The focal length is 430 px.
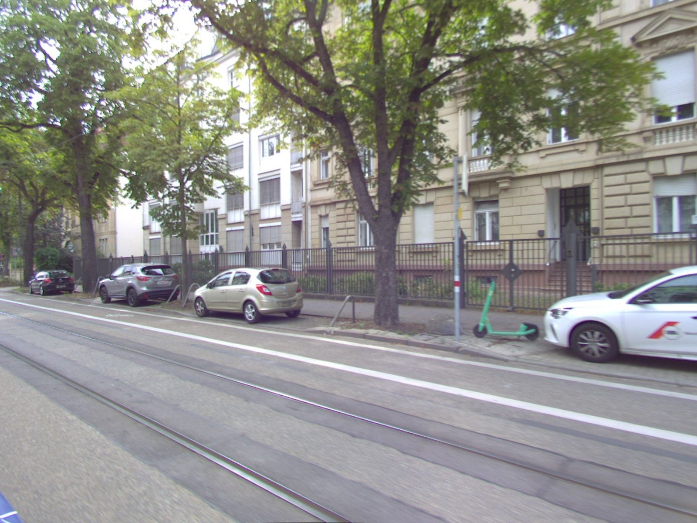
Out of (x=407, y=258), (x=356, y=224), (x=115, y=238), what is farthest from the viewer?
(x=115, y=238)

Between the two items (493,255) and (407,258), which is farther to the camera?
(407,258)

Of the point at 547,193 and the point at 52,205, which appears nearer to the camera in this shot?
the point at 547,193

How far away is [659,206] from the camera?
1550 centimetres

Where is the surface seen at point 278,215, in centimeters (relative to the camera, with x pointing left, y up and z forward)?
(443, 280, 2723)

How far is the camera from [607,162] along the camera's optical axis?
15835 mm

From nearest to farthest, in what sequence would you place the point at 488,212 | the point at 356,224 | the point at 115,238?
the point at 488,212
the point at 356,224
the point at 115,238

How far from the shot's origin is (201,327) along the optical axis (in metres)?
10.5

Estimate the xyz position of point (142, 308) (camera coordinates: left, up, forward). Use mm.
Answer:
(7586, -1670, 15467)

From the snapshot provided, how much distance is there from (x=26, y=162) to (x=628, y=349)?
2597 centimetres

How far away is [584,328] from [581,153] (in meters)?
11.7

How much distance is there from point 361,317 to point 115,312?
8.80m

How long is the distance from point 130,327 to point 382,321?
6125 millimetres

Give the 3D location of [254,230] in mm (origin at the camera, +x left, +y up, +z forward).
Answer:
(6246, 1992, 28447)

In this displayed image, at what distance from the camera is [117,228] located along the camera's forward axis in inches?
1745

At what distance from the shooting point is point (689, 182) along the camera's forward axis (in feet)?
48.2

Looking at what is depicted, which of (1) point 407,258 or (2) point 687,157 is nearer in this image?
(2) point 687,157

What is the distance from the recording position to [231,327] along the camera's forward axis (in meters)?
10.7

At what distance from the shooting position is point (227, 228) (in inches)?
1198

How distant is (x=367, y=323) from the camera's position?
11.0 m

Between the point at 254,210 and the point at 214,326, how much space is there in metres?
18.5

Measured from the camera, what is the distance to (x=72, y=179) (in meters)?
20.8

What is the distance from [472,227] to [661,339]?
13.0 meters
